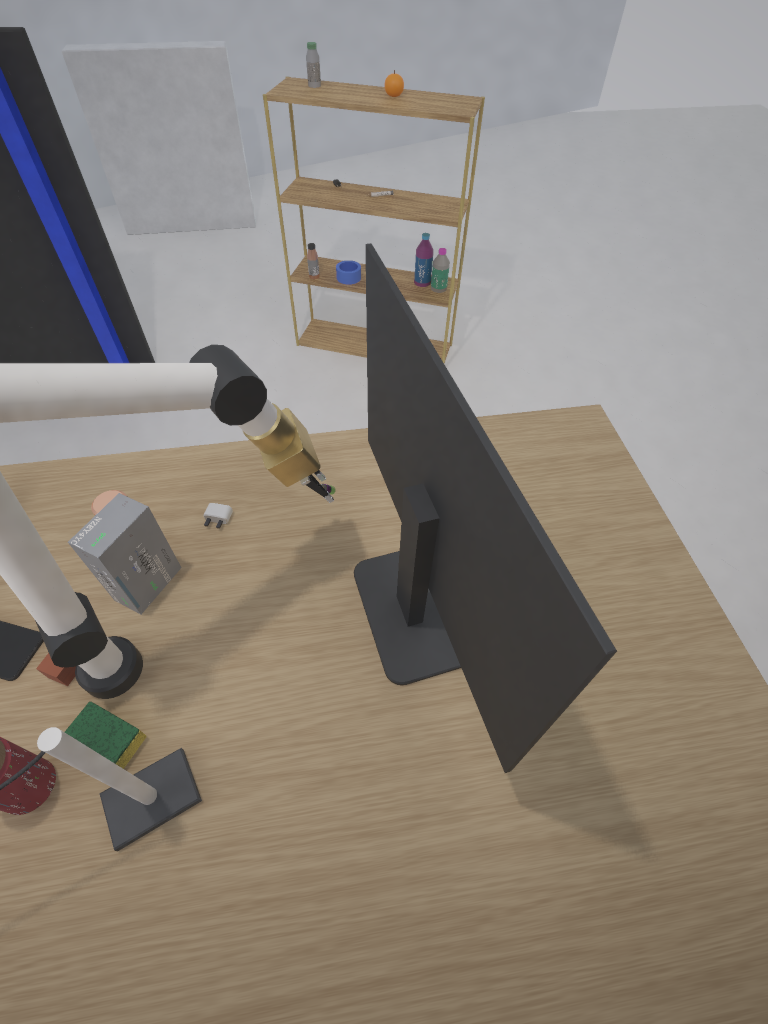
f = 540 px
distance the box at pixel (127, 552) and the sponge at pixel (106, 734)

roughly 24.1 cm

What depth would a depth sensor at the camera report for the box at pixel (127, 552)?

roughly 76.6 cm

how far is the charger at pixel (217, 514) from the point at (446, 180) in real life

roughly 352.5 cm

